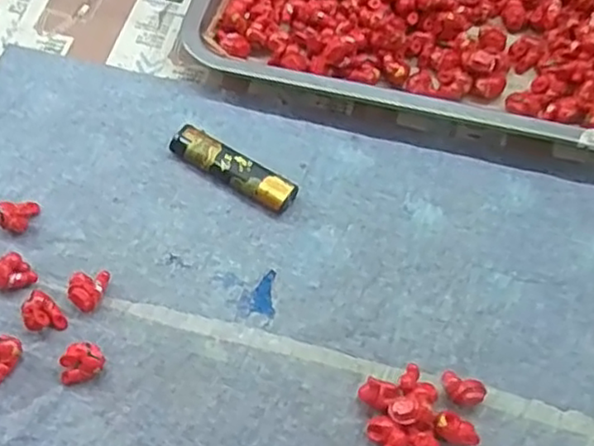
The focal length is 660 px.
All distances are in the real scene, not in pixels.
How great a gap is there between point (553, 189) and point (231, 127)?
0.639 feet

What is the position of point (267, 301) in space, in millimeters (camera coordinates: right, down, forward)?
(-16, 43, 351)

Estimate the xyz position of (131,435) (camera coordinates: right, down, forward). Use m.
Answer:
(-0.081, 0.104, 0.308)

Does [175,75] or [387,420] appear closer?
[387,420]

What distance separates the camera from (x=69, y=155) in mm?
393

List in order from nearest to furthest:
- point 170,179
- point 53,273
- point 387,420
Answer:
point 387,420
point 53,273
point 170,179

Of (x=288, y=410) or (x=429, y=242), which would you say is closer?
(x=288, y=410)

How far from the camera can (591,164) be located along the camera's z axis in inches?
16.35

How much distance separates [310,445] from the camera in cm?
31.4

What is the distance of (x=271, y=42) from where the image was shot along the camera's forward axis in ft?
1.397

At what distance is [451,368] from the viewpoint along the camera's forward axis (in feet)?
1.110

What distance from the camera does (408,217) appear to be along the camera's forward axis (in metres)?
0.386

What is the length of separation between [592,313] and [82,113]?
31.8cm

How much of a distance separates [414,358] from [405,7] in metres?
0.237

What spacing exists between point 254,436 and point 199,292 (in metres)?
0.083

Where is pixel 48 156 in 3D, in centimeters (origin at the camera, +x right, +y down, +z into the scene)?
(-15.1, -4.0, 39.0)

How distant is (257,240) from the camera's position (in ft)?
1.215

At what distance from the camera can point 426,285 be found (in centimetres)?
36.3

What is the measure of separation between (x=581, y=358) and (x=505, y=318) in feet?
0.137

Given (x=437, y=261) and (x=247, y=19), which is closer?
(x=437, y=261)

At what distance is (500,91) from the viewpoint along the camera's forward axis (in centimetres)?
42.7

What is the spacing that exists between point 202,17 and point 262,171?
0.122 meters

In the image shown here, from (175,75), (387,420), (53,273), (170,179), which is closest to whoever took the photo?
(387,420)
